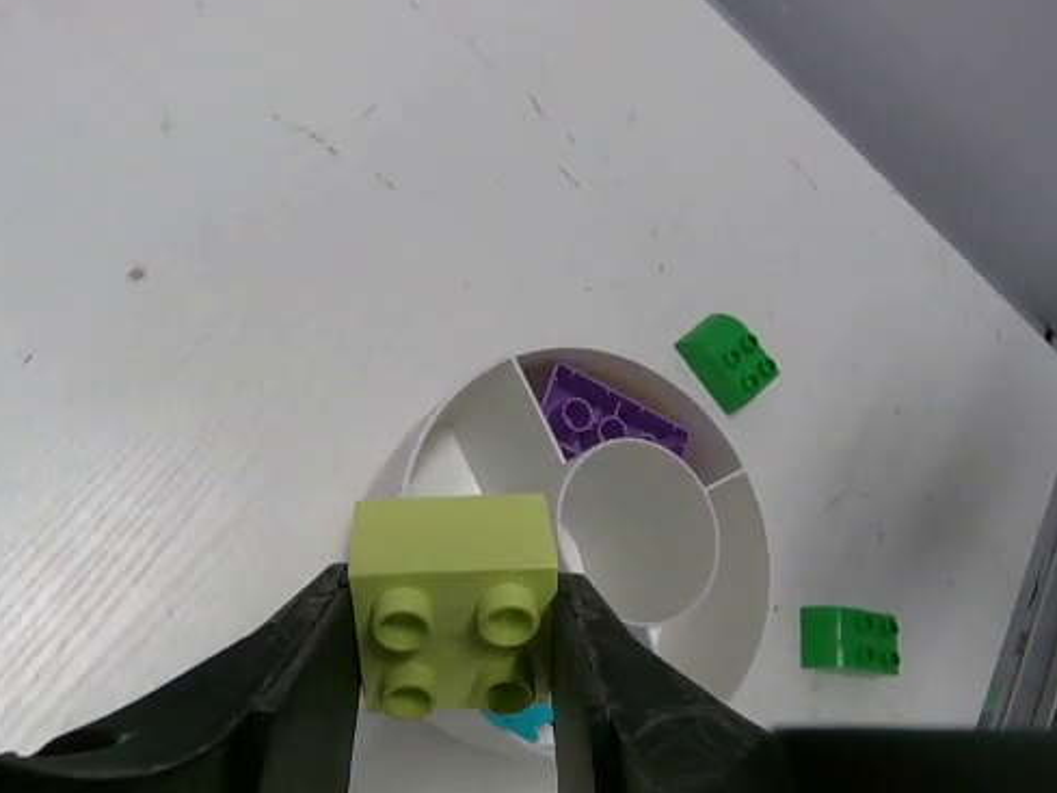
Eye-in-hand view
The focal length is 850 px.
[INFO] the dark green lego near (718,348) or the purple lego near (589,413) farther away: the dark green lego
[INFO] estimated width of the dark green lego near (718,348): 48mm
